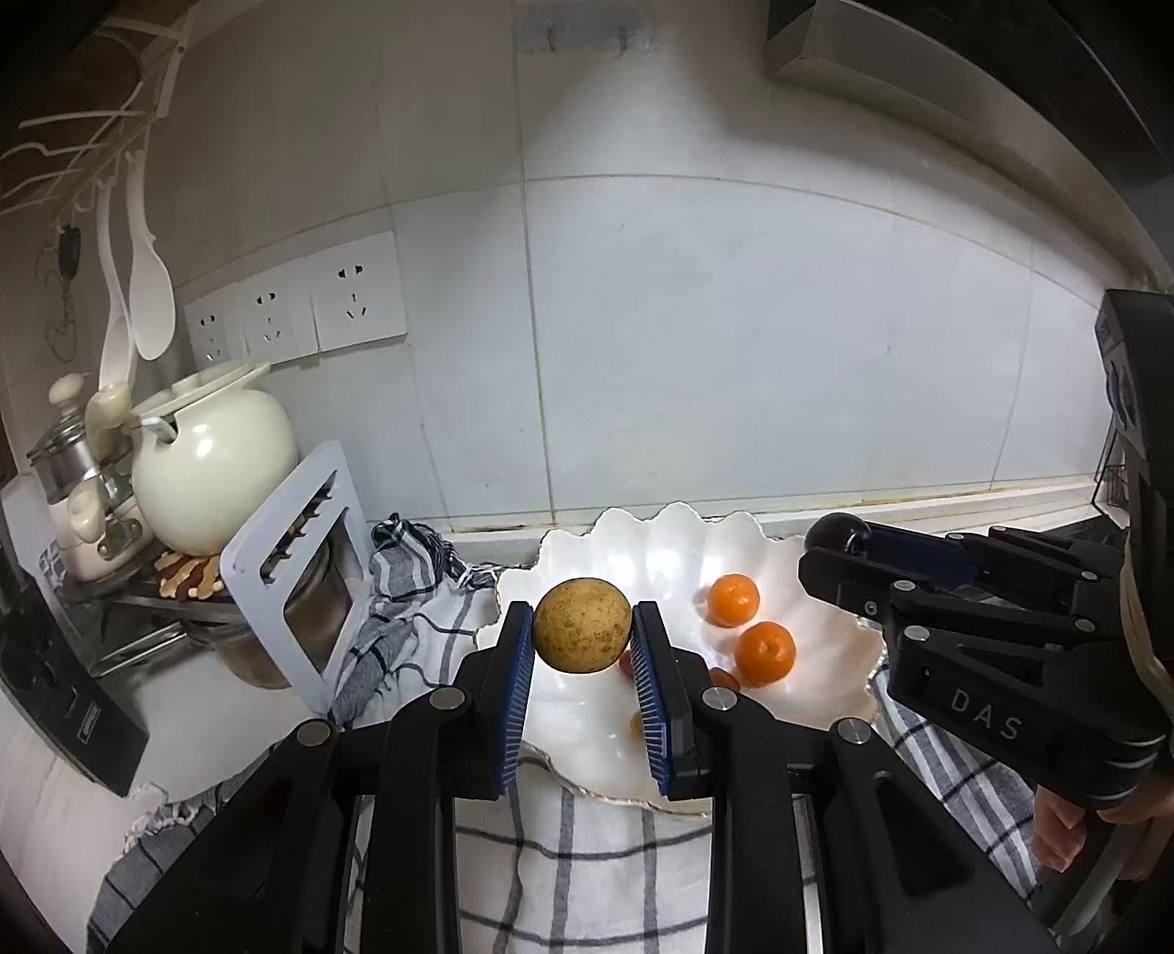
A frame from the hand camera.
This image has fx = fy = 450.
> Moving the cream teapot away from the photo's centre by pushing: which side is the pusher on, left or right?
right
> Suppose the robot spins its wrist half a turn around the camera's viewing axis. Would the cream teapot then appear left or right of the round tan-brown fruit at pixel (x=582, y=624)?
right
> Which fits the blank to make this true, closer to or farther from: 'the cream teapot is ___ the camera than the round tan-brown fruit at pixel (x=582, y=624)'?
farther from
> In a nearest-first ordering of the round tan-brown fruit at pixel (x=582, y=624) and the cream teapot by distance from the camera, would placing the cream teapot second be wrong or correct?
correct
